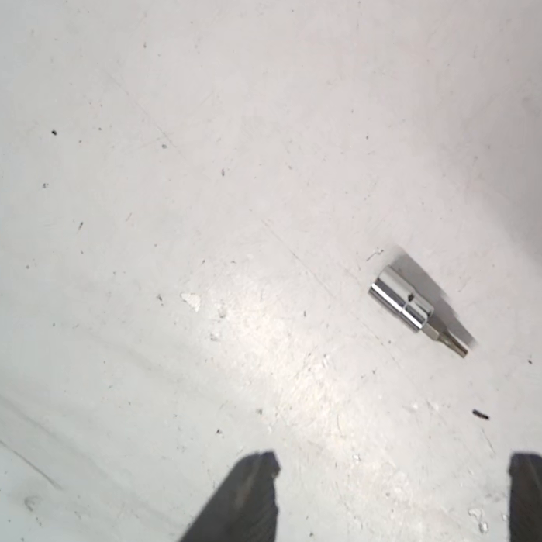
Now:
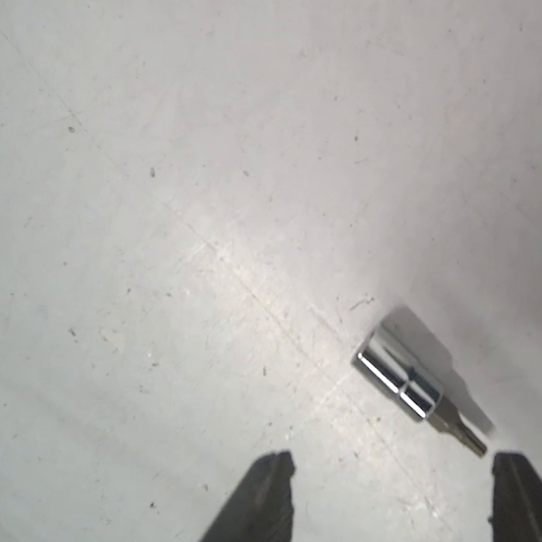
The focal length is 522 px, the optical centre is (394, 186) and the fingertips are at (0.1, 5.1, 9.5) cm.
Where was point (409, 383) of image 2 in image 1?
[410, 304]
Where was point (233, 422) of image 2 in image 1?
[281, 356]
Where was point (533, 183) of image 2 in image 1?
[488, 158]
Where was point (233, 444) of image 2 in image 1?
[281, 373]
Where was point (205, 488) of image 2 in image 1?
[259, 413]
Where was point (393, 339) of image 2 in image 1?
[399, 277]
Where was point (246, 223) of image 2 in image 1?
[290, 203]
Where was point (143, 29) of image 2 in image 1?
[217, 73]
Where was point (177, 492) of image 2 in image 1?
[237, 418]
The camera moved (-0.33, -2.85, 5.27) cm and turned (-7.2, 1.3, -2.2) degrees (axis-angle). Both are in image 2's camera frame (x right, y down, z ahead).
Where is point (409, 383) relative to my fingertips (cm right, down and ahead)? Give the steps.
Match in image 1: (410, 304)
Lens distortion: small
With the camera's turn undone = (410, 304) rotated by (7.2, -1.3, 2.2) degrees = (395, 237)
Disparity in y = 237 − 383 = -146 px
Pixels from centre = 237 − 186 = 51 px
Depth = (focal length × move down − pixels from centre × move ahead) ÷ disparity = (522 × (-2.85) − 51 × 5.27) ÷ (-146) = (-1487.7 − 268.77) ÷ (-146) = -1756.47 ÷ (-146) = 12.0 cm
Right of the camera ≈ 0.4 cm
Down from the camera ≈ 4.3 cm
Offset = (right, down, depth) − fingertips = (0.4, 4.3, 12.0) − (0.1, 5.1, 9.5) = (0.3, -0.8, 2.5) cm
Would closing now pinch that exact spot? no
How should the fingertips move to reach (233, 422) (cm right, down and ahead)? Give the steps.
Match in image 1: (281, 356)
Lens distortion: small
With the camera's turn undone = (281, 356) rotated by (7.2, -1.3, 2.2) degrees = (267, 282)
Disparity in y = 282 − 422 = -140 px
Pixels from centre = 282 − 186 = 96 px
Depth = (focal length × move down − pixels from centre × move ahead) ÷ disparity = (522 × (-2.85) − 96 × 5.27) ÷ (-140) = (-1487.7 − 505.92) ÷ (-140) = -1993.62 ÷ (-140) = 14.2 cm
Right of the camera ≈ -4.4 cm
Down from the camera ≈ 6.1 cm
Offset = (right, down, depth) − fingertips = (-4.4, 6.1, 14.2) − (0.1, 5.1, 9.5) = (-4.5, 1.0, 4.7) cm
Would closing now pinch that exact spot? no
